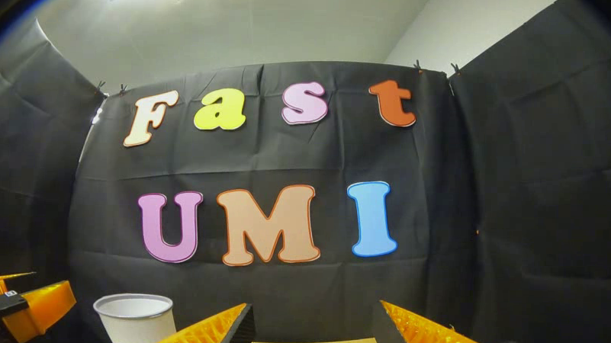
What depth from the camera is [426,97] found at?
0.903 meters

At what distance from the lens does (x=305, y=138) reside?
2.768 ft

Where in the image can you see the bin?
(134,319)

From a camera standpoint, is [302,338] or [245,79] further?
[245,79]

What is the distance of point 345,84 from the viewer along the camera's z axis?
0.911m

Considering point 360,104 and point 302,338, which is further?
point 360,104

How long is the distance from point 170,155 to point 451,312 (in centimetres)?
123.9

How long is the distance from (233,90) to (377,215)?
29.08 inches

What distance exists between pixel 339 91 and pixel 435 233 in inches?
26.16

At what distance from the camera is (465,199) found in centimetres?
80.0

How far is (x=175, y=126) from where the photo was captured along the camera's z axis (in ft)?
2.826

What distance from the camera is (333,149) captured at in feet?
2.711

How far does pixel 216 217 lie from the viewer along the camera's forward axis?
2.472ft

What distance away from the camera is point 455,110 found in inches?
35.62

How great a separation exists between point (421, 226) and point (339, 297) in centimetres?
37.8

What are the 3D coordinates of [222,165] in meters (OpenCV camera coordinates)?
(-0.273, -0.031, 0.808)

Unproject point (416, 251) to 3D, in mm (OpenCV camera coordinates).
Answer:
(370, 280, 729)
